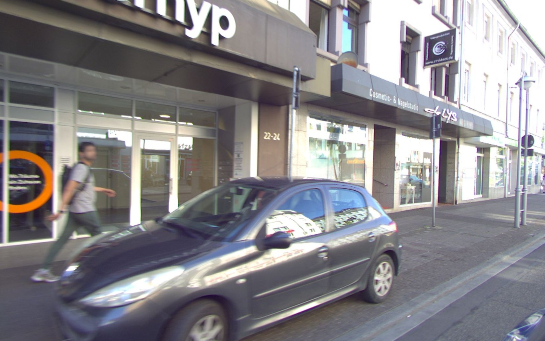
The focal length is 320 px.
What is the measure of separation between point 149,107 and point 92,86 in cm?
169

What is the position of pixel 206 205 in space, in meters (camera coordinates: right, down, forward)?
(-0.66, 0.34, 3.18)

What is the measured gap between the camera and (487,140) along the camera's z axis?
1675 centimetres

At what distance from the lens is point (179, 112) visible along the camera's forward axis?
8666 mm

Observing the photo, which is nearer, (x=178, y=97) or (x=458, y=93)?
(x=178, y=97)

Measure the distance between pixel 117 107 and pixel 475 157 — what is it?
66.5 feet

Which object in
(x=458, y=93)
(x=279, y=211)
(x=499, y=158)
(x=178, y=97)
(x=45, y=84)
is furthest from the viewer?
(x=499, y=158)

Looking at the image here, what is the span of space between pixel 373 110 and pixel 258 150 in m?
4.47

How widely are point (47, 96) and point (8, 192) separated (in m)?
2.13

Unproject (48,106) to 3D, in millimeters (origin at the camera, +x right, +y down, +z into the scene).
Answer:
(-4289, -1181, 5993)

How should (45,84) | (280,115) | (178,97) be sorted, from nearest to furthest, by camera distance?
(45,84) < (178,97) < (280,115)

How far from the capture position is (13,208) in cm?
567

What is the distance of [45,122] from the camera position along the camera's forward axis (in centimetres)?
597

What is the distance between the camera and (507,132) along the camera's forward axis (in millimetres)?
18986

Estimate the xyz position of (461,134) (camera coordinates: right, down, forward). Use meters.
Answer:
(8.77, -1.62, 15.40)

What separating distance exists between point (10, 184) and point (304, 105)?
6584 mm

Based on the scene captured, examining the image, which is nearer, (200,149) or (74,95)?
(74,95)

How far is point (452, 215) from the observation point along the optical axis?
37.1ft

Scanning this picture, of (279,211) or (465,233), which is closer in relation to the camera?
(279,211)

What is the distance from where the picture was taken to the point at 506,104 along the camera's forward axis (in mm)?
21586

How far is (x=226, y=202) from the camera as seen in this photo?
3.02 m

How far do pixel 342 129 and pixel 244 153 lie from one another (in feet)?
16.0

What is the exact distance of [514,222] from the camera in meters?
10.4
